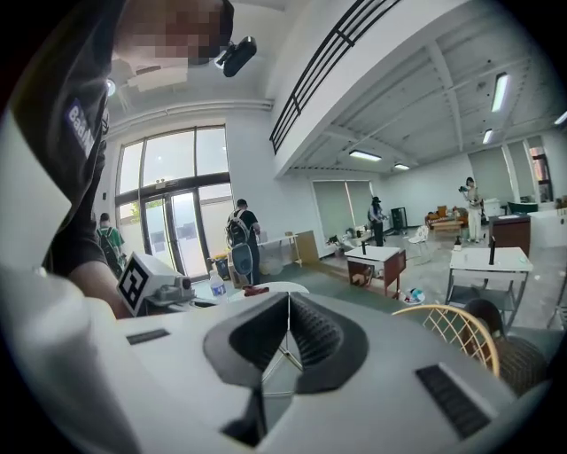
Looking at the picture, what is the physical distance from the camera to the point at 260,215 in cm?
330.6

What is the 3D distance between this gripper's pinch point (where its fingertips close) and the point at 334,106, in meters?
1.977

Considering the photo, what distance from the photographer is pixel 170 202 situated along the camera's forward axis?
2.701 metres

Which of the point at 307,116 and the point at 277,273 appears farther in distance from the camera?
the point at 277,273

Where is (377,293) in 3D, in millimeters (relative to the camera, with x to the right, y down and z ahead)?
(1062, 820, 1308)

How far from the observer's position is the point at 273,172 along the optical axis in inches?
138.45

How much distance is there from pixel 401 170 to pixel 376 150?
279.9 cm

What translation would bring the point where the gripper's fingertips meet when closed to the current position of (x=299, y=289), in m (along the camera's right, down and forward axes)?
(0.067, 0.303, 0.585)

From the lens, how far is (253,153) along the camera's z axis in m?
3.330

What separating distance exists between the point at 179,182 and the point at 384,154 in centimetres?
582.1

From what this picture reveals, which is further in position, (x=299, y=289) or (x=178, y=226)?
(x=178, y=226)

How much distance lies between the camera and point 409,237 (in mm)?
3772

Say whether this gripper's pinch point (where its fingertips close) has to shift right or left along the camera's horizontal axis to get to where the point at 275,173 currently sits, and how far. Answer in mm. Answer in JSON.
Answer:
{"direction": "left", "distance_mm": 333}

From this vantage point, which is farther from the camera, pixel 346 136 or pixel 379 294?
pixel 346 136

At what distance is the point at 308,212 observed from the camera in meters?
3.903

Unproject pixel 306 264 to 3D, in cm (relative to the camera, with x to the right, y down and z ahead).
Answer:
(45.5, 100.6, 327.1)

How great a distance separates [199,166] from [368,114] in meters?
3.982

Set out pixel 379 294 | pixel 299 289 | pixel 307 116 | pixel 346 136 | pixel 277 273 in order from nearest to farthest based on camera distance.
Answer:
pixel 299 289
pixel 379 294
pixel 307 116
pixel 346 136
pixel 277 273

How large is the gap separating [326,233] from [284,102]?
386.5 cm

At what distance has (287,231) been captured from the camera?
139.01 inches

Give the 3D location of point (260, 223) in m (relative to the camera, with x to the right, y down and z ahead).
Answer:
(-0.694, -0.041, 3.277)

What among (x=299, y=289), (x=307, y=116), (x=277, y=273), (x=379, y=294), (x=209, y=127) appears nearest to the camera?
(x=299, y=289)

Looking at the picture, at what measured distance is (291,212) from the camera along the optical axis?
366.3 centimetres

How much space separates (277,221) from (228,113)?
140.95 inches

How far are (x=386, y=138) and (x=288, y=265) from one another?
3.949m

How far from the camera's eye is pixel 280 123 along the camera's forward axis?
2.884 metres

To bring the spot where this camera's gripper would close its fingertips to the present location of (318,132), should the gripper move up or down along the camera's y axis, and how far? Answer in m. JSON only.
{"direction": "up", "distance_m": 1.472}
